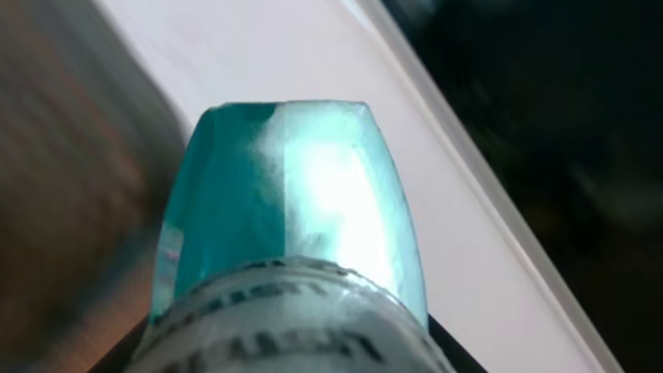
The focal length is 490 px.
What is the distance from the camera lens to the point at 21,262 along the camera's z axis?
39.3cm

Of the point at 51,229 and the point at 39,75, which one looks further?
the point at 51,229

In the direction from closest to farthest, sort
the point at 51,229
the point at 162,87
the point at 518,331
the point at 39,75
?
the point at 39,75 → the point at 51,229 → the point at 162,87 → the point at 518,331

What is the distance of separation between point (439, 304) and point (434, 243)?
4.03 inches

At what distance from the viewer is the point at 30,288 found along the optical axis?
15.88 inches

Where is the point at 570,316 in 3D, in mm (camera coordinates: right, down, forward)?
(313, 170, 689)

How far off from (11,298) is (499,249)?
0.549m

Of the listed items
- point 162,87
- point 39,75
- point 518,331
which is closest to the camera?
point 39,75

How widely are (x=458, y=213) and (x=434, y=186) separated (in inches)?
1.85

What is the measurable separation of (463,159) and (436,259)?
146 mm

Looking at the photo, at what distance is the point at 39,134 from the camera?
342mm

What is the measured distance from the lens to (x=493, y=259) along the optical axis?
0.656 metres

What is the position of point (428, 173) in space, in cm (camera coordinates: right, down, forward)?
(11.7, -1.7, 61.5)

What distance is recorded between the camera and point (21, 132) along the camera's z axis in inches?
13.53

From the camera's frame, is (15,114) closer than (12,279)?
Yes

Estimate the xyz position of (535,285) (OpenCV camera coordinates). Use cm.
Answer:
(25.9, 12.6, 66.6)

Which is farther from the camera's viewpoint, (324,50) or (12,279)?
(324,50)

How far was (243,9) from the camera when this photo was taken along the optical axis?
552 mm

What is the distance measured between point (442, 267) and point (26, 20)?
0.558 m

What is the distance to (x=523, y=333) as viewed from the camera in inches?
27.72

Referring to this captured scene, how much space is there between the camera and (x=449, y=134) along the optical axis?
1.963ft

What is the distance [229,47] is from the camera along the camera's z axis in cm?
57.6

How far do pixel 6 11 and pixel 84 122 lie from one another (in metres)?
0.090
